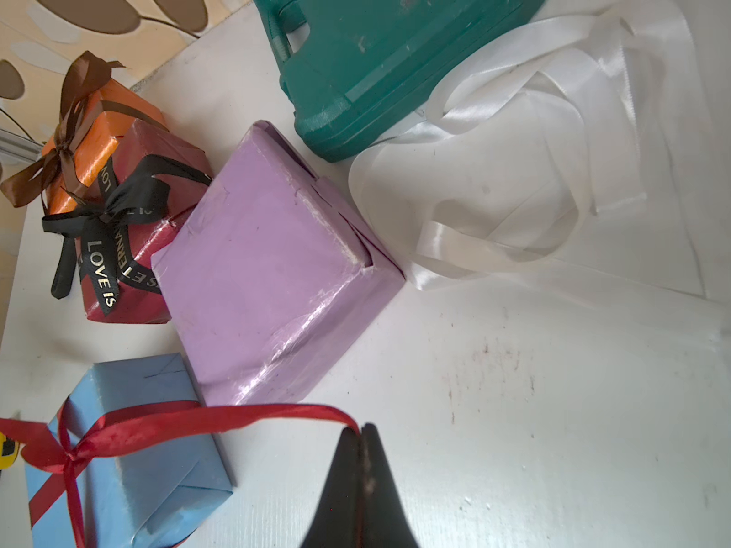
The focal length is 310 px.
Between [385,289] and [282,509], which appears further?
[282,509]

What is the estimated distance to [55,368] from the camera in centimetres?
43.3

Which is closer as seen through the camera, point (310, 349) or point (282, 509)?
point (310, 349)

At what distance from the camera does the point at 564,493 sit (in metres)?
0.17

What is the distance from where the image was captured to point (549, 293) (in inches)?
7.48

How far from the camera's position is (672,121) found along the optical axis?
17.8cm

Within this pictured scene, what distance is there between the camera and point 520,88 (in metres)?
0.21

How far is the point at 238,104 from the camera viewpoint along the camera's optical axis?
1.146ft

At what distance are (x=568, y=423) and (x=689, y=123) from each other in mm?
169

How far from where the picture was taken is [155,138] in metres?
0.29

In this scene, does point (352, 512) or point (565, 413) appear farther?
point (565, 413)

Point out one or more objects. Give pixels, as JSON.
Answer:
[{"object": "white ribbon", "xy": [455, 232]}]

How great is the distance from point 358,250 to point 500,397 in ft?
0.40

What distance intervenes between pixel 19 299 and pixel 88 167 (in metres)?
0.43

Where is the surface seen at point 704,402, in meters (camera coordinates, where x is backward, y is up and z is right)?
(-0.156, -0.058, 0.165)

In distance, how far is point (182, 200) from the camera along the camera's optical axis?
26.3 cm

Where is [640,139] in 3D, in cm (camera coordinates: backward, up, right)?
(-18.3, 7.3, 16.0)

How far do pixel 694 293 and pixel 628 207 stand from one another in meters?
0.05
